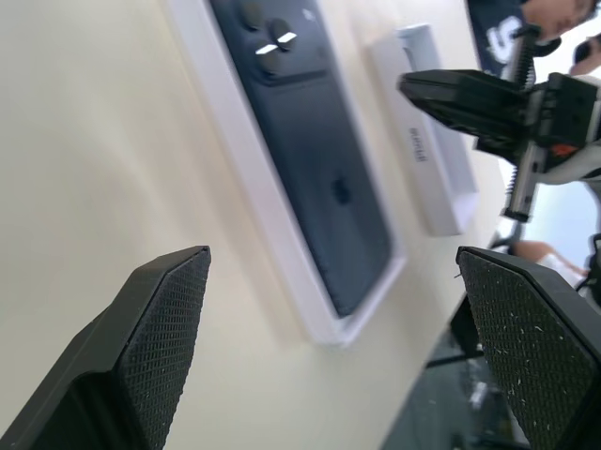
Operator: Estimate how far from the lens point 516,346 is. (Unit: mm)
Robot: around 74 mm
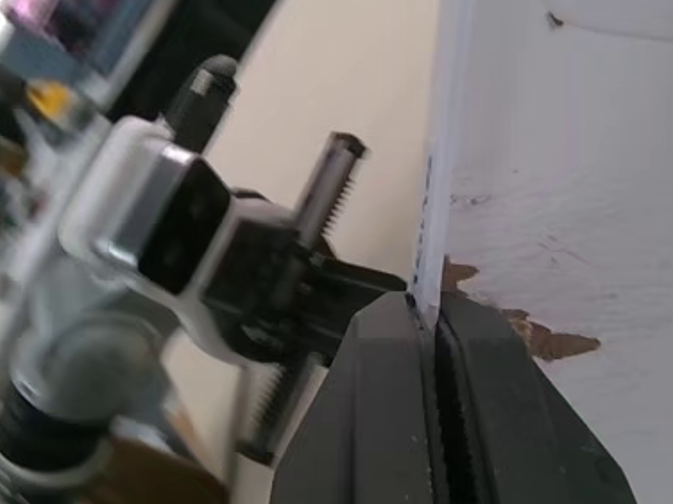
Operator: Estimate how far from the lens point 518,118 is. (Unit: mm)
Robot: around 111 mm
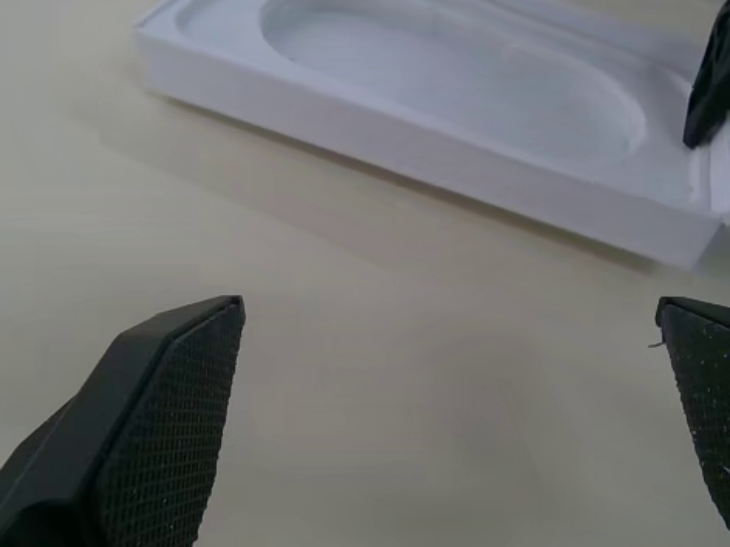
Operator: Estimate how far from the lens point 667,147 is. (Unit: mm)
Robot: around 185 mm
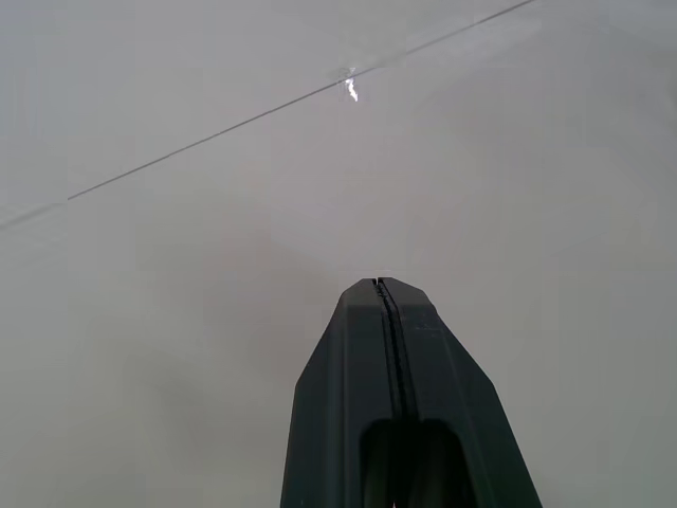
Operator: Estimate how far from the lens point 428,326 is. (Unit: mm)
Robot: around 71 mm
